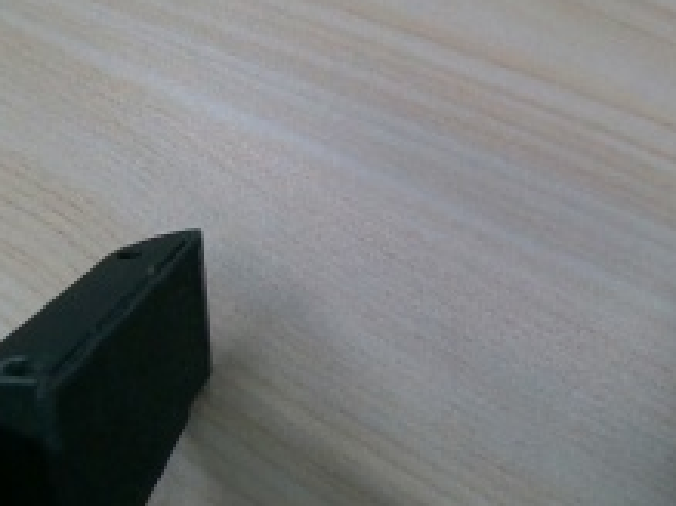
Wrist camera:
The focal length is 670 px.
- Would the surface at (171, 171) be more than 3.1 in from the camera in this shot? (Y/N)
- Y
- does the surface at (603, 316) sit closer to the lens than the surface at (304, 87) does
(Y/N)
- Y
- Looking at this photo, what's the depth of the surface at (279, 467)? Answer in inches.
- 4.0 in
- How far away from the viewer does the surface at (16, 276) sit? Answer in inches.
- 4.7 in
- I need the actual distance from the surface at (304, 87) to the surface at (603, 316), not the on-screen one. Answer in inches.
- 2.7 in
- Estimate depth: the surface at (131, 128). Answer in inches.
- 5.1 in
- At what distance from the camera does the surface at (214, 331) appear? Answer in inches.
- 4.4 in
